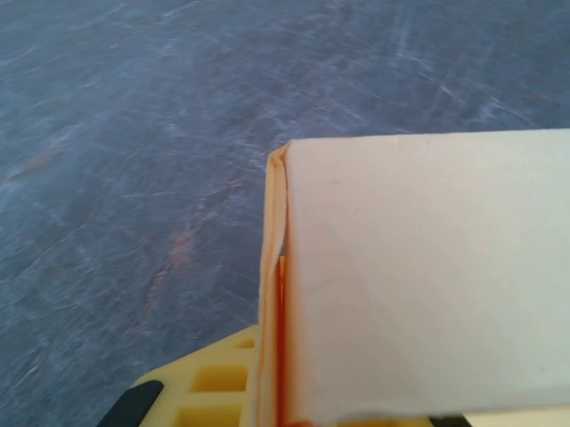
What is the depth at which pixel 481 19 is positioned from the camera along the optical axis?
0.930ft

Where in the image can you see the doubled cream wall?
(419,268)

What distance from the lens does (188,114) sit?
0.21 metres

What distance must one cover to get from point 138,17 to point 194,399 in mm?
299

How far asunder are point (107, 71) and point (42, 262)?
0.14m

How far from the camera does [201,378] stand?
0.07 m

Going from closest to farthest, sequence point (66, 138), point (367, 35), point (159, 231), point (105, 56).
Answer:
point (159, 231) < point (66, 138) < point (105, 56) < point (367, 35)

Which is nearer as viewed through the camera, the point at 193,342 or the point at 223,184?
the point at 193,342

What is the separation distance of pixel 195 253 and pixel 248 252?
2.5cm

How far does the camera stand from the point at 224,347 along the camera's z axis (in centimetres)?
7.7

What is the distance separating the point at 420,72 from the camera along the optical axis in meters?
0.24

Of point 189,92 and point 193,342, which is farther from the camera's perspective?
point 189,92

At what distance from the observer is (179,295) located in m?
0.15

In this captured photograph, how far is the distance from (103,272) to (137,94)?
0.12 meters

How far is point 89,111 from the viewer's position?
21.2 centimetres

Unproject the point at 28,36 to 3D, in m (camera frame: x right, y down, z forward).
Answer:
(-0.184, -0.131, 0.254)

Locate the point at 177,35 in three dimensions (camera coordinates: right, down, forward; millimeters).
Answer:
(-77, -134, 260)

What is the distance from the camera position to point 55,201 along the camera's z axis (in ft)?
0.57
